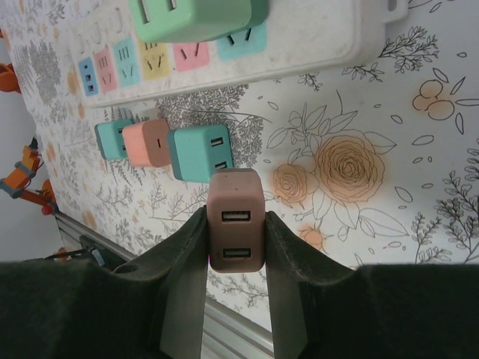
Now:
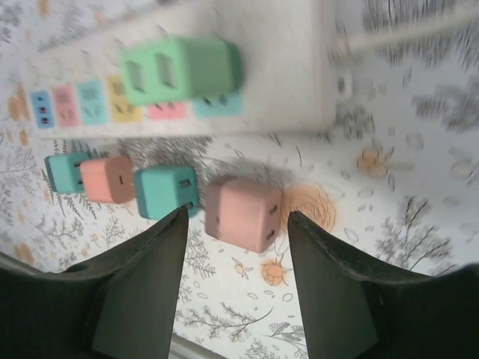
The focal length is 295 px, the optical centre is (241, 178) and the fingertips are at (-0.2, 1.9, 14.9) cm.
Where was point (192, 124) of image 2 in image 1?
[218, 70]
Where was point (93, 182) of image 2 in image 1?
[134, 147]
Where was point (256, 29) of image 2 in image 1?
out of view
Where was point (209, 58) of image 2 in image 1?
out of view
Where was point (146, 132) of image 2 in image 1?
[174, 86]
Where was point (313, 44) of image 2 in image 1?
out of view
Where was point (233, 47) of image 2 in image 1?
out of view
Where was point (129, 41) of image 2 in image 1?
out of view
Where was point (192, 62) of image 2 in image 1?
out of view
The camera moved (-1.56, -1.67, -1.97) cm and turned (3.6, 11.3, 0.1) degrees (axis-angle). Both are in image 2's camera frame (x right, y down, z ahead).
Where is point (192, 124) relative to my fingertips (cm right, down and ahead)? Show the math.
Same point in image 1: (218, 70)
Lens distortion: small
With the camera's turn undone = (218, 70) rotated by (-3.6, -11.3, -0.1) degrees = (159, 87)
Shift in y = 87 - 124 = -37 px
Pixels from centre = 87 - 178 = -91 px
Depth = (focal length * move down - pixels from centre * move ahead) / shift = (295 * (-1.67) - (-91) * (-1.97)) / (-37) = (-492.65 - 179.27) / (-37) = -671.92 / (-37) = 18.2 cm
Right of the camera = (x - centre x) * depth / focal length = (192 - 241) * 18.2 / 295 = -3.0 cm
Down from the camera = (y - centre y) * depth / focal length = (124 - 178) * 18.2 / 295 = -3.3 cm
From the fingertips = (right, down, depth) - fingertips = (-3.0, -3.3, 18.2) - (-0.2, 1.9, 14.9) = (-2.8, -5.2, 3.3) cm
Between the fingers? no
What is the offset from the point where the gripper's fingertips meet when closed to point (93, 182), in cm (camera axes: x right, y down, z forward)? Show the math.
Same point in image 1: (134, 147)
Lens distortion: small
With the camera's turn undone = (134, 147) rotated by (-3.6, -11.3, -0.1) degrees = (63, 164)
Shift in x = 63 - 93 = -30 px
Pixels from centre = 63 - 241 = -178 px
Depth = (focal length * move right - pixels from centre * move ahead) / shift = (295 * (-1.56) - (-178) * (-1.97)) / (-30) = (-460.2 - 350.66) / (-30) = -810.86 / (-30) = 27.0 cm
Right of the camera = (x - centre x) * depth / focal length = (93 - 241) * 27.0 / 295 = -13.5 cm
Down from the camera = (y - centre y) * depth / focal length = (182 - 178) * 27.0 / 295 = 0.4 cm
From the fingertips = (right, down, depth) - fingertips = (-13.5, 0.4, 27.0) - (-0.2, 1.9, 14.9) = (-13.3, -1.5, 12.1) cm
Between the fingers? no
